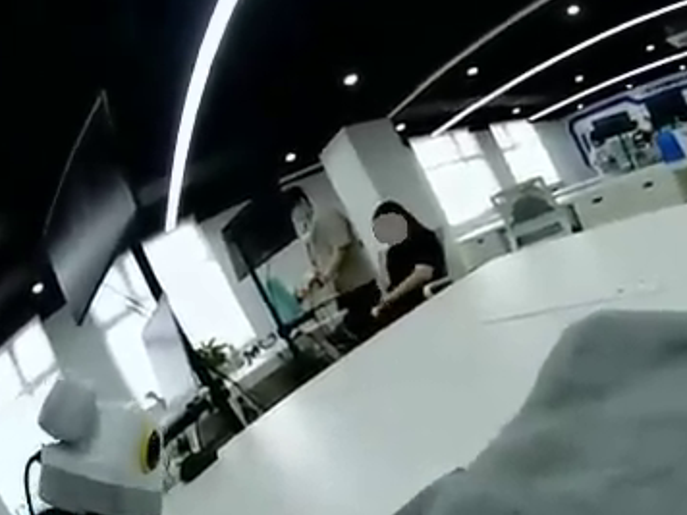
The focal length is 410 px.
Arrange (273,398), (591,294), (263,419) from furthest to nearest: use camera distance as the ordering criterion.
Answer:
(273,398), (263,419), (591,294)

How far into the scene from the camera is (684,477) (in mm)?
113

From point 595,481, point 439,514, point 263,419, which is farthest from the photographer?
point 263,419

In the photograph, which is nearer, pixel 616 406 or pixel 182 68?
pixel 616 406

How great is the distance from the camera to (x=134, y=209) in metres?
0.782

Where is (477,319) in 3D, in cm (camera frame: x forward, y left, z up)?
(64.9, -22.4, -10.2)

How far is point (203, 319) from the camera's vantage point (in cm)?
427.4

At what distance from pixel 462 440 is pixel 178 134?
3.098 meters

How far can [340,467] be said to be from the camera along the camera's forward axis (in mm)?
361

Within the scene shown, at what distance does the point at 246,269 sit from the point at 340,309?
656 millimetres

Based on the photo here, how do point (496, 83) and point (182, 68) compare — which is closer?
point (182, 68)

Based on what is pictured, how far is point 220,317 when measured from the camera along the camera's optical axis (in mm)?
4354

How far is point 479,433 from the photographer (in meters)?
0.284

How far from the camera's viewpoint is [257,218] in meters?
2.111

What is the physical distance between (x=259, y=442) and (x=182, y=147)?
2.934m

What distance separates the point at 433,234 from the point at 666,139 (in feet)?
6.465

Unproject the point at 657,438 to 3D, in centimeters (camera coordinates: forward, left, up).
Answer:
(14.4, -15.5, -8.6)

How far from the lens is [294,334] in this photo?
2.118m

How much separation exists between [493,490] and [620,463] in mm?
70

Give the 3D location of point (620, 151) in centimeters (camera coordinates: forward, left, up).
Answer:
(435.2, -340.5, 163.1)

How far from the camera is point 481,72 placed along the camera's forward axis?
4463 millimetres

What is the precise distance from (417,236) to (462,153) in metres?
3.761
